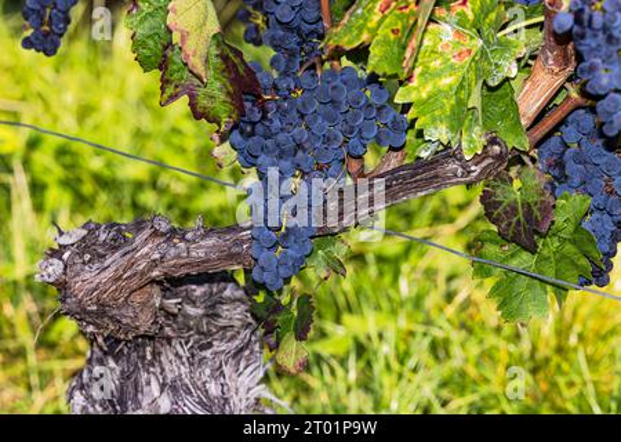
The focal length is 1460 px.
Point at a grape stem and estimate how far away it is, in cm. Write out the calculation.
Pixel: (555, 118)
Opposite edges: (529, 140), (581, 95)
Size in pixels = √((581 - 529)² + (140 - 95)²) = 69 px
Physical size ≈ 4.7 cm
Distance from the camera = focal length × physical size / size in pixels = 1460 × 4.7 / 69 = 99.4 cm
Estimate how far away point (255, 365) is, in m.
1.247
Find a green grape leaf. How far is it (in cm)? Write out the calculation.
Pixel: (544, 261)
Opposite edges: (493, 297), (589, 202)
Size in pixels = √((589 - 493)² + (297 - 202)²) = 135 px
Physical size ≈ 9.8 cm
Distance from the camera = focal length × physical size / size in pixels = 1460 × 9.8 / 135 = 106.0 cm
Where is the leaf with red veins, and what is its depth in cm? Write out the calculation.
Pixel: (519, 207)
Opposite edges: (500, 176), (536, 250)
Size in pixels = √((536 - 500)² + (250 - 176)²) = 82 px
Physical size ≈ 5.9 cm
Distance from the camera = focal length × physical size / size in pixels = 1460 × 5.9 / 82 = 105.0 cm
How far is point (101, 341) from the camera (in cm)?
119.6
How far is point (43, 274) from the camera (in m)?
1.103
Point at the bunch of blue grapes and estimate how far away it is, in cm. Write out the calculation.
Pixel: (307, 151)
Opposite edges: (254, 278), (345, 68)
Size in pixels = √((345 - 254)² + (278 - 68)²) = 229 px
Physical size ≈ 15.8 cm
Distance from the camera = focal length × physical size / size in pixels = 1460 × 15.8 / 229 = 100.7 cm
